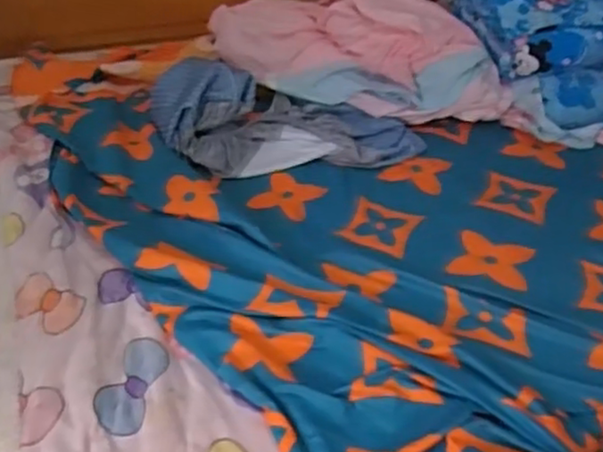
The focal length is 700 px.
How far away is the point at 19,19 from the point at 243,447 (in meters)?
1.494

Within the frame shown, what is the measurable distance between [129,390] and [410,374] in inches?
17.18

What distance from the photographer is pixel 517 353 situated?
3.864 feet

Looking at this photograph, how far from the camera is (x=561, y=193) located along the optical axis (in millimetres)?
1540

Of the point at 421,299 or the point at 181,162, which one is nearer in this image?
the point at 421,299

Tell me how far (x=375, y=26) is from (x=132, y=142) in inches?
25.19

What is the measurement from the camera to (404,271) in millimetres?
1340

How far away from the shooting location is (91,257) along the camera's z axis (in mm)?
1310

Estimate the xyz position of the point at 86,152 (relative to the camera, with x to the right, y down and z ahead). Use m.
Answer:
(-0.480, -0.163, 1.529)

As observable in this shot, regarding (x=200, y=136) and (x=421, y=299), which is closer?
(x=421, y=299)

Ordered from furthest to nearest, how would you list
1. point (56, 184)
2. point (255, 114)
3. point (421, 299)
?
point (255, 114) > point (56, 184) > point (421, 299)

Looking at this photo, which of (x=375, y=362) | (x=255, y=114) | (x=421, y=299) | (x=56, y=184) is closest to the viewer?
(x=375, y=362)

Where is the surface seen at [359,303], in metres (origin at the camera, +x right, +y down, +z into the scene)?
(0.101, 0.134, 1.225)

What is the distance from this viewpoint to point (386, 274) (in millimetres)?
1299

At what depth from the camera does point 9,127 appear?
163.6 centimetres

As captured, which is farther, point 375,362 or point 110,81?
point 110,81

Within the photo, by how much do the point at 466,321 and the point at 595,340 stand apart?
21.1cm

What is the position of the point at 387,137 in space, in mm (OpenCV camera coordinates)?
(199, -205, 1616)

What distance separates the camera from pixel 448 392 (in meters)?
1.087

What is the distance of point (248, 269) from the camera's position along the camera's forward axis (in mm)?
1292

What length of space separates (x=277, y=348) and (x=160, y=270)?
25.7 centimetres

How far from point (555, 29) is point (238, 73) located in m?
0.752

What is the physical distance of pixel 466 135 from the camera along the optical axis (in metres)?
1.733
